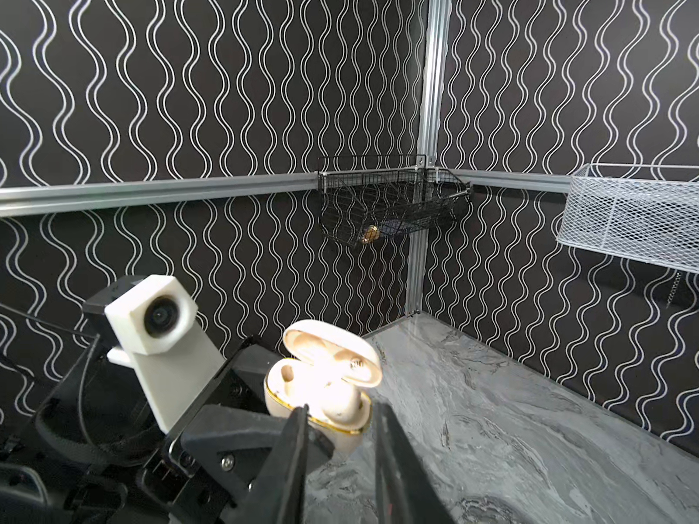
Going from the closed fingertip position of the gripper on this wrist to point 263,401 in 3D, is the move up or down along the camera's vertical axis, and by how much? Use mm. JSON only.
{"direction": "down", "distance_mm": 36}

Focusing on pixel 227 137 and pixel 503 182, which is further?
pixel 503 182

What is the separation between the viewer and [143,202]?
1.400 feet

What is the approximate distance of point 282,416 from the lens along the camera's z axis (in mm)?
142

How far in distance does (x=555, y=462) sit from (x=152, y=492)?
1.886 feet

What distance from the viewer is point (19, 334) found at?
40.1cm

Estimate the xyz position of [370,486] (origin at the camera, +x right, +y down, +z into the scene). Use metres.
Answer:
(0.030, 0.310, 0.440)

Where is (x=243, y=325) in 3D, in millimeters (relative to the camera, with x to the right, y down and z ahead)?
(-227, 127, 619)

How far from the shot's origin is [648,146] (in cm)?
50.7

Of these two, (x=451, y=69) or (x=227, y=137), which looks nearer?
(x=227, y=137)

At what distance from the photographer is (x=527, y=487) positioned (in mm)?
449

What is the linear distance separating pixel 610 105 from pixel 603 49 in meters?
0.092

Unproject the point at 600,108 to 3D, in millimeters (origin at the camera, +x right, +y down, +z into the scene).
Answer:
(457, -262, 543)

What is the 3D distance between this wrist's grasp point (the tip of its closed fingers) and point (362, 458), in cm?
45.9

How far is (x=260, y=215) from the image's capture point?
1.889ft

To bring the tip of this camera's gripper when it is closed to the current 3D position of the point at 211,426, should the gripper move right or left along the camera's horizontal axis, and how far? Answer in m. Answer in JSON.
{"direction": "left", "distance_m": 0.067}

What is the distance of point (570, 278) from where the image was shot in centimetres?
63.0

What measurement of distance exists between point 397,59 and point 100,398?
77.9 cm

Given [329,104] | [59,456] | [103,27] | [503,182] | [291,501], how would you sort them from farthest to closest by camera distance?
[503,182] → [329,104] → [103,27] → [59,456] → [291,501]

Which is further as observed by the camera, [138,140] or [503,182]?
[503,182]

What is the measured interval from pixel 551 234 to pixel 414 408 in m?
0.449

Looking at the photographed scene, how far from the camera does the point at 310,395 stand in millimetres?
139

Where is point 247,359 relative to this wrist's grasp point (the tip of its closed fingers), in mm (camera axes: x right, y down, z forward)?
(-62, 10, 92)

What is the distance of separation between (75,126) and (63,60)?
73mm

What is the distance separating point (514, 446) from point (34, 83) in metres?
0.848

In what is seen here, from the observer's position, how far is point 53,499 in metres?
0.200

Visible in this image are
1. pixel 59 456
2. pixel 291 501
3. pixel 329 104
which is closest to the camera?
pixel 291 501
